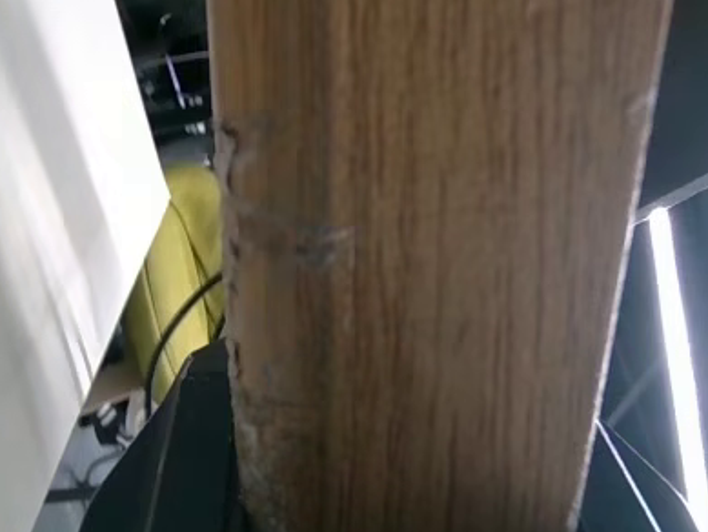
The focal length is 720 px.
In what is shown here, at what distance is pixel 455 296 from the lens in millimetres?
52

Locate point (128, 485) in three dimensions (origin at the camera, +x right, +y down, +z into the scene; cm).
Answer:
(-2.1, 2.0, 6.4)

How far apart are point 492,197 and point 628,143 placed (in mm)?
11

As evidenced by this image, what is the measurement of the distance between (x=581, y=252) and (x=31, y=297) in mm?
320

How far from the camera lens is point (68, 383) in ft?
1.136

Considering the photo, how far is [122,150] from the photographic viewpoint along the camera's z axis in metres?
0.533

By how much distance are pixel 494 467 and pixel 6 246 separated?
30.4 cm

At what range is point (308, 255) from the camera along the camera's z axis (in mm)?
52

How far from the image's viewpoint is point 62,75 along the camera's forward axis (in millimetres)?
433

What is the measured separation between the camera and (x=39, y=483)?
0.294 meters

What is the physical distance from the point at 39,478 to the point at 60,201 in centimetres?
15.9

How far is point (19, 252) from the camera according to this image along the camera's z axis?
1.053 feet

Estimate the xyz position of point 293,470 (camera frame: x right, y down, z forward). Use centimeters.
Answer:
(-0.5, 1.6, 5.5)

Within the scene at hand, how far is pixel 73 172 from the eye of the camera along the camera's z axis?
1.375 feet

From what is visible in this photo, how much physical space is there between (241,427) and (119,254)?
441 mm

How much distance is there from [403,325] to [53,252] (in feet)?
1.145

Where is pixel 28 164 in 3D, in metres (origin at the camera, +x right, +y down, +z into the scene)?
(-0.165, -0.051, 0.354)

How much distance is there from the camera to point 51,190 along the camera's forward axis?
37.7 centimetres
